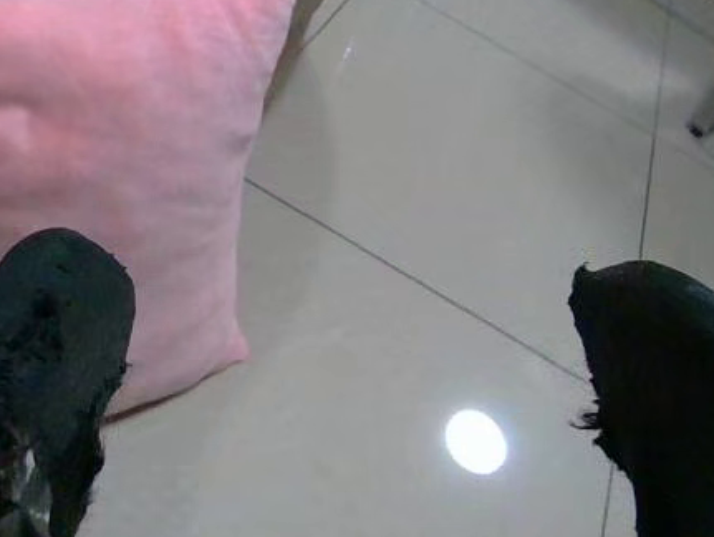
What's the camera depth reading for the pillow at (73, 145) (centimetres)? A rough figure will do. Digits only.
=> 36
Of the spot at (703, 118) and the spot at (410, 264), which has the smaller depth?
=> spot at (410, 264)
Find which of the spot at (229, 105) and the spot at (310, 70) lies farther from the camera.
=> spot at (310, 70)
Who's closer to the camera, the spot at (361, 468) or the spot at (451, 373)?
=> spot at (361, 468)
